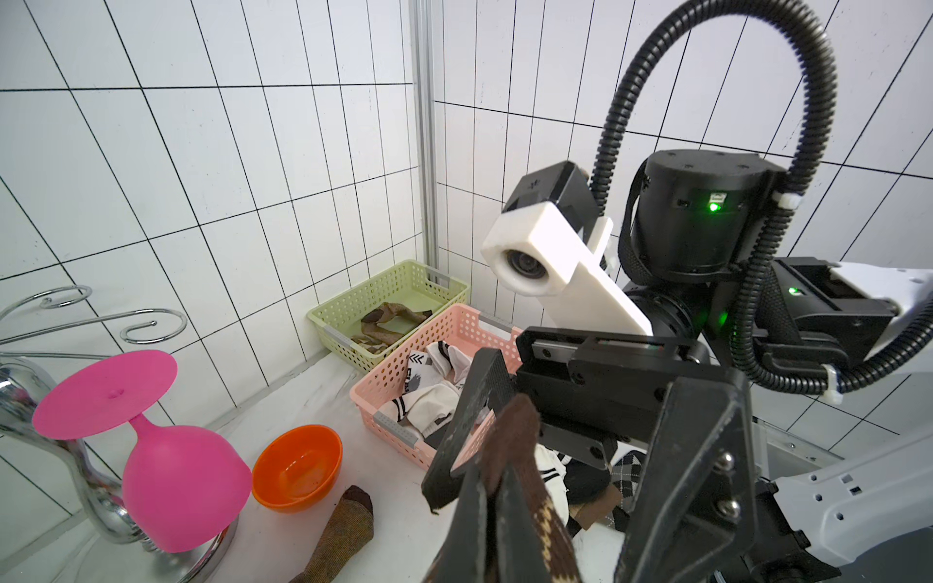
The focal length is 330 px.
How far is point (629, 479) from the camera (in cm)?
49.1
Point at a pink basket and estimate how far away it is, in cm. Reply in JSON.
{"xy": [461, 326], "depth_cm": 72.5}
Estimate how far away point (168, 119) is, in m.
0.41
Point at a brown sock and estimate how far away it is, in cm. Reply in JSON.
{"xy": [348, 531], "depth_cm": 40.7}
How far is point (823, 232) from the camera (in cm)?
45.1
